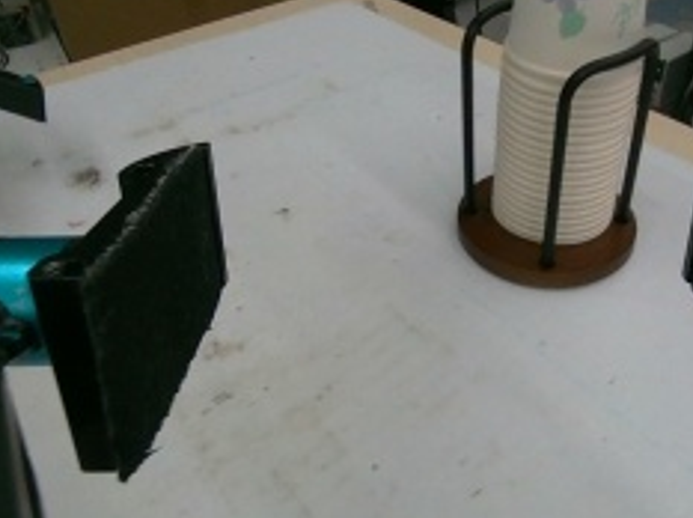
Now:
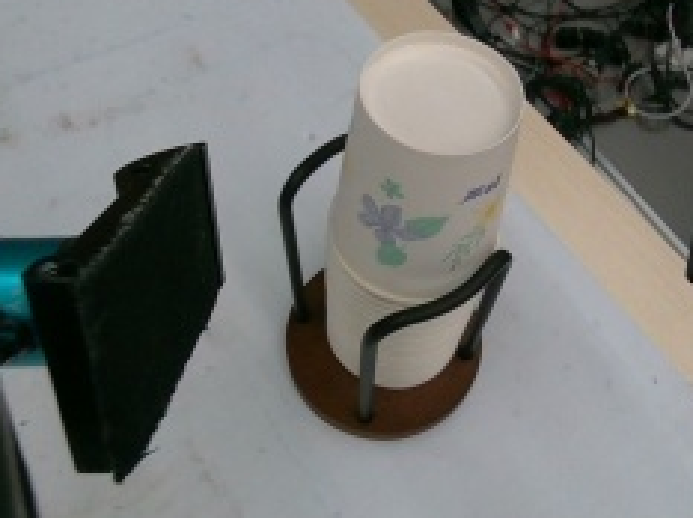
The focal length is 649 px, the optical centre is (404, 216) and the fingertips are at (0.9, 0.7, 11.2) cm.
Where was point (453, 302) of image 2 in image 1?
[625, 57]
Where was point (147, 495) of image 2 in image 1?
[363, 344]
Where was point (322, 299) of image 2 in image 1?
[488, 193]
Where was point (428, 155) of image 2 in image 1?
out of view
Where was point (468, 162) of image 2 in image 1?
out of view
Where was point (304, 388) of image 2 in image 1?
[484, 259]
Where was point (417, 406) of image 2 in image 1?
[587, 258]
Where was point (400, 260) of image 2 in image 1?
[580, 26]
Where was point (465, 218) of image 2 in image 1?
out of view
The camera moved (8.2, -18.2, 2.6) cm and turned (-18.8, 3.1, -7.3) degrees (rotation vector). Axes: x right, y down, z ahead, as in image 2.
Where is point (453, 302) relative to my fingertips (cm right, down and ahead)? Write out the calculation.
Match in image 1: (625, 57)
Lens distortion: small
Corrected for the turn = (625, 57) rotated by (18.8, -3.1, 7.3) degrees = (650, -159)
Parallax in y = -159 - 302 = -461 px
Pixels from centre = -159 - 216 = -375 px
Depth = (focal length * move down - pixels from centre * move ahead) / parallax = (649 * (-18.2) - (-375) * 2.6) / (-461) = (-11811.8 - (-975)) / (-461) = -10836.8 / (-461) = 23.5 cm
Right of the camera = (x - centre x) * depth / focal length = (453 - 404) * 23.5 / 649 = 1.8 cm
Down from the camera = (y - centre y) * depth / focal length = (302 - 216) * 23.5 / 649 = 3.1 cm
From the fingertips = (right, down, depth) - fingertips = (1.8, 3.1, 23.5) - (0.9, 0.7, 11.2) = (0.9, 2.4, 12.3) cm
If I closed now, would that point be between the fingertips? no
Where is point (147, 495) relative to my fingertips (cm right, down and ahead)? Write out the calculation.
Match in image 1: (363, 344)
Lens distortion: small
Corrected for the turn = (363, 344) rotated by (18.8, -3.1, 7.3) degrees = (326, 121)
Parallax in y = 121 - 495 = -374 px
Pixels from centre = 121 - 216 = -95 px
Depth = (focal length * move down - pixels from centre * move ahead) / parallax = (649 * (-18.2) - (-95) * 2.6) / (-374) = (-11811.8 - (-247)) / (-374) = -11564.8 / (-374) = 30.9 cm
Right of the camera ≈ -12.4 cm
Down from the camera ≈ 13.5 cm
From the fingertips = (right, down, depth) - fingertips = (-12.4, 13.5, 30.9) - (0.9, 0.7, 11.2) = (-13.3, 12.8, 19.7) cm
If I closed now, would that point be between the fingertips? no
